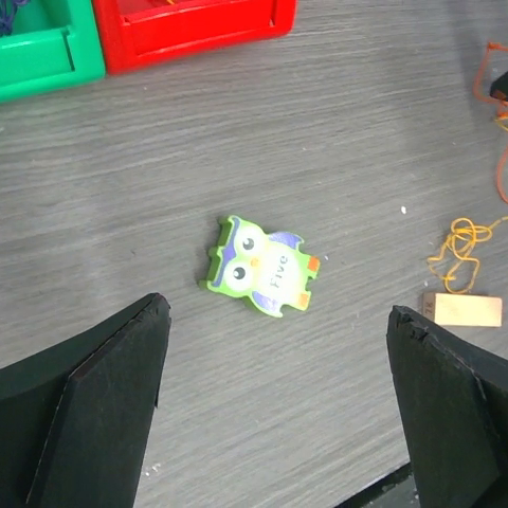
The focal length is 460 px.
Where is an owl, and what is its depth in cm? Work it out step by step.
Pixel: (261, 270)
Edges: (209, 252), (306, 282)
Span in pixels = √((306 − 209)² + (282 − 252)²) = 102 px
Physical span ≈ 6.5 cm
Distance from the camera = focal length × physical span ÷ span in pixels = 460 × 6.5 ÷ 102 = 29.3 cm
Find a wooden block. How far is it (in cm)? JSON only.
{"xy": [452, 309], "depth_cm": 36.2}
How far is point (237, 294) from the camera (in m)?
0.279
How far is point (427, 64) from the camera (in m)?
0.377
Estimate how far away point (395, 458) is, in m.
0.349
